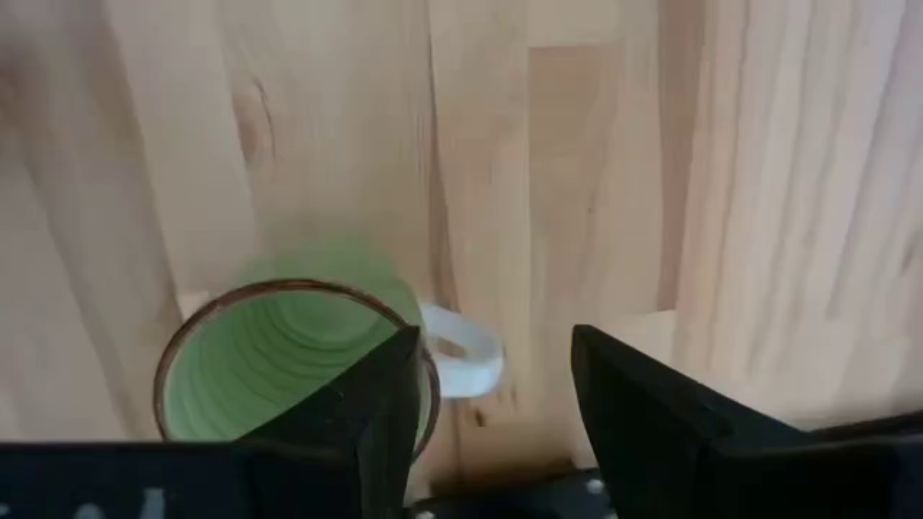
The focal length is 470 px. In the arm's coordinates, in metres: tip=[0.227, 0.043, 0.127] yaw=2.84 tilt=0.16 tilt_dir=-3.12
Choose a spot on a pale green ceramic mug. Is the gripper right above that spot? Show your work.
Pale green ceramic mug: at (322, 302)
Spot straight below the gripper: (438, 215)
Error right in the picture ≈ -0.061 m
Error up in the picture ≈ -0.042 m
Picture right, in the arm's axes = (cos(yaw), sin(yaw)) = (cos(2.84), sin(2.84)) = (-0.955, 0.297)
Picture up, in the arm's axes = (-sin(yaw), cos(yaw)) = (-0.297, -0.955)
Move = error right × picture right + error up × picture up = -0.061 × (-0.955, 0.297) + (-0.042) × (-0.297, -0.955) = (0.071, 0.022) m
New position = tip + move = (0.227, 0.043) + (0.071, 0.022) = (0.298, 0.065) m
Distance to move = √(0.071² + 0.022²) = 0.074 m
Lined up (within 0.02 m)? 0.074 ≥ 0.02, so no
